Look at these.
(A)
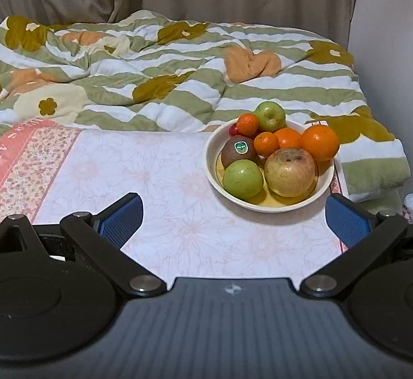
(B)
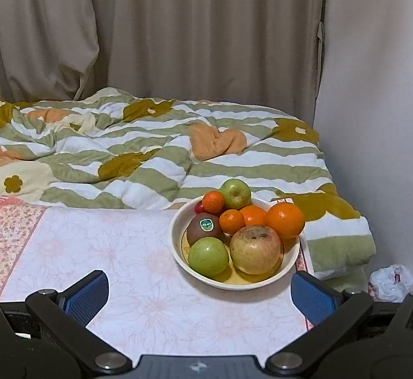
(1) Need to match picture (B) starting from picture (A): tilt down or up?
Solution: up
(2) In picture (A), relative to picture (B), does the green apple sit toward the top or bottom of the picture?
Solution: top
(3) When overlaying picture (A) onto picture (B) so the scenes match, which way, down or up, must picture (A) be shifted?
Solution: down
